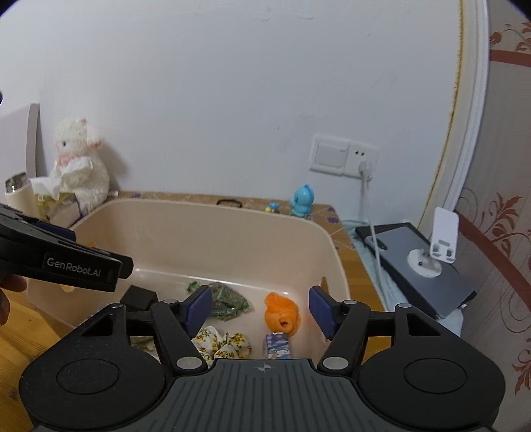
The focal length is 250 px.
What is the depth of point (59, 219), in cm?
39.2
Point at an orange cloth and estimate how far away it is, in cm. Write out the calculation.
Location: (281, 315)
Endpoints: (266, 310), (300, 318)
Apparent span = √((300 - 266)² + (318 - 310)²) = 35 px
Physical span ≈ 4.4 cm
Depth = focal length × physical span / apparent span = 250 × 4.4 / 35 = 31.4 cm
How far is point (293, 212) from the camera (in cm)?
56.6
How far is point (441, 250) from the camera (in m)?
0.43
